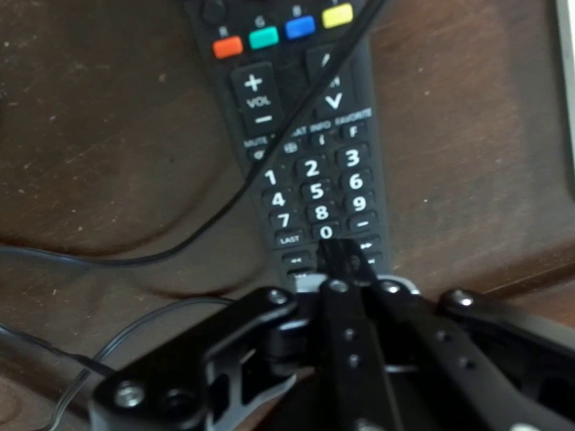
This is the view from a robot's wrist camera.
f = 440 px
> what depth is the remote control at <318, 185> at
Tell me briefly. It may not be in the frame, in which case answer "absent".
The remote control at <318, 185> sits 6.3 inches from the camera.
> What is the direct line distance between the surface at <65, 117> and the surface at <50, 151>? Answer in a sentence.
The direct distance between the surface at <65, 117> and the surface at <50, 151> works out to 0.7 inches.
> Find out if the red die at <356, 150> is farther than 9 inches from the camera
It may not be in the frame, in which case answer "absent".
absent
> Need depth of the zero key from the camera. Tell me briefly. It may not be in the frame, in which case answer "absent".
The depth of the zero key is 6.9 inches.
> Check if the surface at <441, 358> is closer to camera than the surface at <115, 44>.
yes
